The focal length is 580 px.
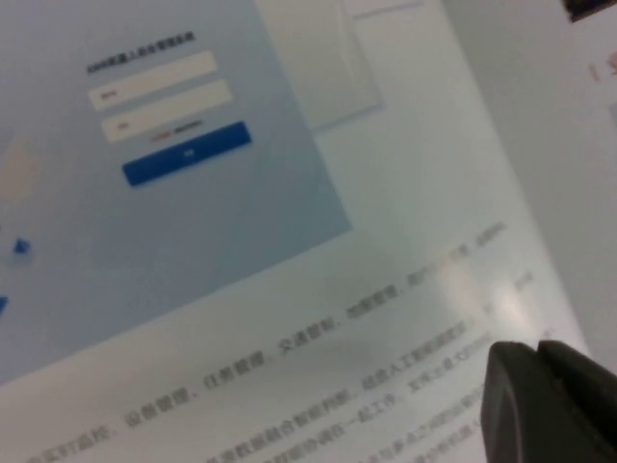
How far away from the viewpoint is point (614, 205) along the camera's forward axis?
7.18 inches

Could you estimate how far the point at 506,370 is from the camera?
101 mm

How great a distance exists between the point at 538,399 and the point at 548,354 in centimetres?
1.8

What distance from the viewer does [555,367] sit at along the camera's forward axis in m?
0.098

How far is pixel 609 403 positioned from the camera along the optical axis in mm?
86

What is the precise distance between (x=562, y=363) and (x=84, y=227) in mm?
102

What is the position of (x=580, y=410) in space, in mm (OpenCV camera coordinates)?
(41, 25, 87)

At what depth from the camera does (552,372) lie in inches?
3.79

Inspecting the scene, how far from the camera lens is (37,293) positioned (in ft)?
0.423

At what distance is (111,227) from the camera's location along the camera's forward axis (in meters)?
0.134

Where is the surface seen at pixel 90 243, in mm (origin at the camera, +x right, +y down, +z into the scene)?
(-48, 1, 132)

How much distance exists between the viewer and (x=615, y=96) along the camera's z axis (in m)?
0.182

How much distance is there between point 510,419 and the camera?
3.78 inches

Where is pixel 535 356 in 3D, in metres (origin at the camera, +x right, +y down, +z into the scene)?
(0.040, 0.020, 0.103)
